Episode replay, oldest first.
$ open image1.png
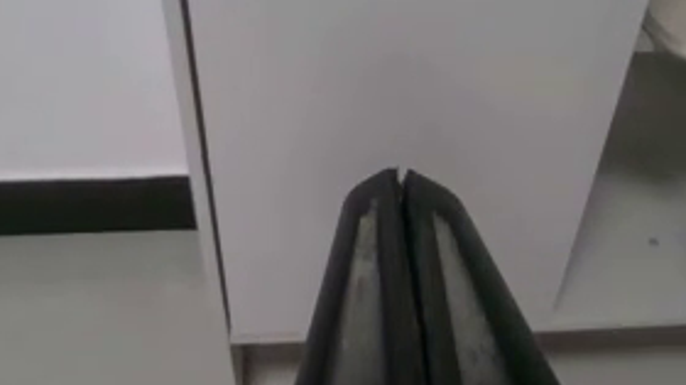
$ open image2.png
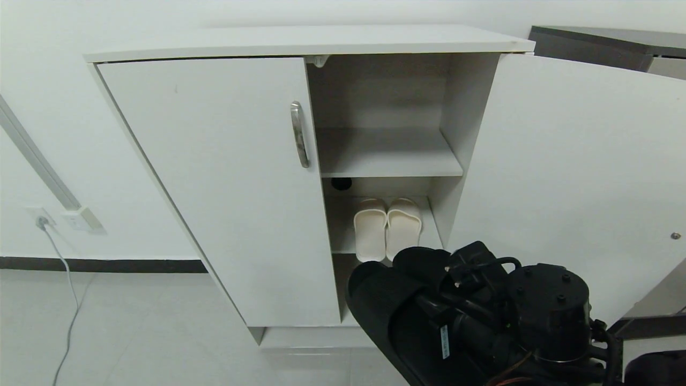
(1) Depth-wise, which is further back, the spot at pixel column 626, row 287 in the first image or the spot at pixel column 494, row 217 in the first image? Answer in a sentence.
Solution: The spot at pixel column 626, row 287 in the first image is more distant.
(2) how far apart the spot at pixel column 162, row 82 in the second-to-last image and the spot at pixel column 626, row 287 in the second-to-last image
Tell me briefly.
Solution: Just about 430 mm.
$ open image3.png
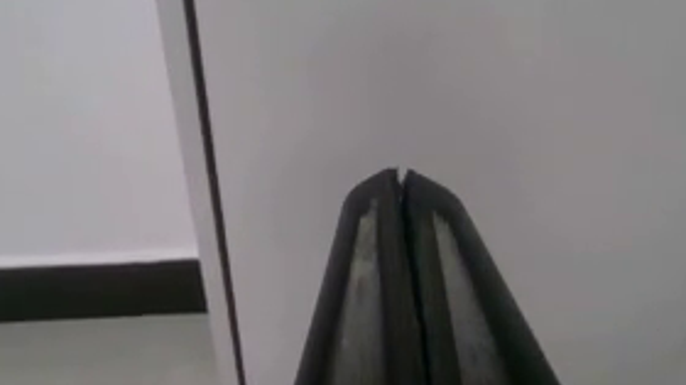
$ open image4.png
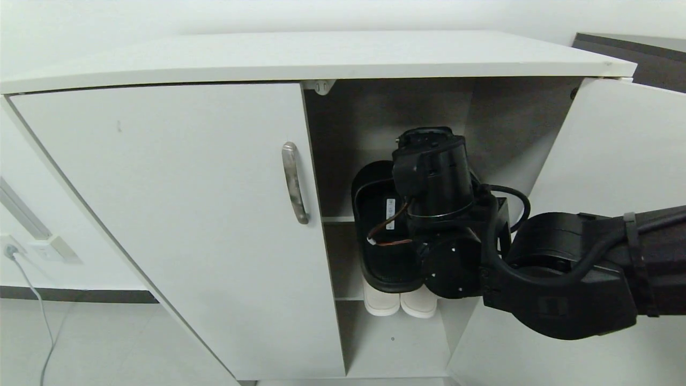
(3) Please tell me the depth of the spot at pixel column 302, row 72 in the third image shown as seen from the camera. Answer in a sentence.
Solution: I'd estimate 275 mm.
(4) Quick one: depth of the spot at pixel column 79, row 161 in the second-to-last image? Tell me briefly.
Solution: About 633 mm from the camera.
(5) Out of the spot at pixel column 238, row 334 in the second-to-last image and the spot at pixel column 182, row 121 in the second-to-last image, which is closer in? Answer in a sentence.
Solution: The spot at pixel column 182, row 121 in the second-to-last image is in front.
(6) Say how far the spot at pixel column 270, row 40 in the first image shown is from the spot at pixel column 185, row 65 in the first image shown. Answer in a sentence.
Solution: I get 44 mm.
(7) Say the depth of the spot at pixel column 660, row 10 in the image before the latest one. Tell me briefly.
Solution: Around 278 mm.
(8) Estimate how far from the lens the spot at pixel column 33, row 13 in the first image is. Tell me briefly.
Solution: 679 mm, roughly.
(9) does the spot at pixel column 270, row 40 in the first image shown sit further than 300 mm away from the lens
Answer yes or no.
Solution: yes
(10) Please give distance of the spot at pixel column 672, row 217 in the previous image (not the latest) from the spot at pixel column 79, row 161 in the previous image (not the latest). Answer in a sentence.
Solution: The distance is about 451 mm.
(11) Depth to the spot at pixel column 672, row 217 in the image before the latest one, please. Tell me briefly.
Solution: 348 mm, roughly.
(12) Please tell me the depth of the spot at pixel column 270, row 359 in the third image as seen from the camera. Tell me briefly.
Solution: Around 377 mm.
